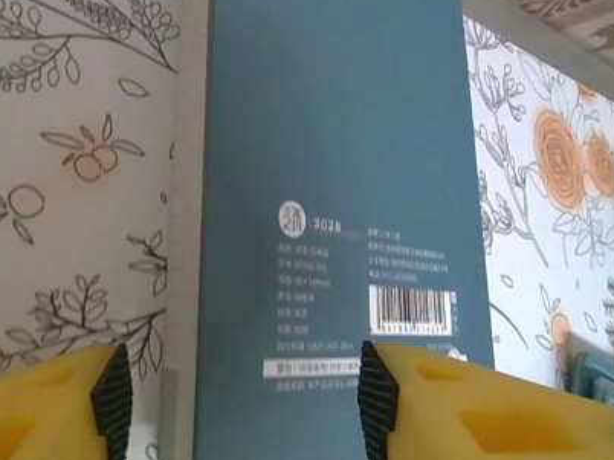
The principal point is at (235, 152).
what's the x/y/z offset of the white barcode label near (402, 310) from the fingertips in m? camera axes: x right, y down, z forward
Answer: (0.035, 0.001, 0.038)
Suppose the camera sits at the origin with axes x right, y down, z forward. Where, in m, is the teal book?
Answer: (0.019, 0.015, 0.123)
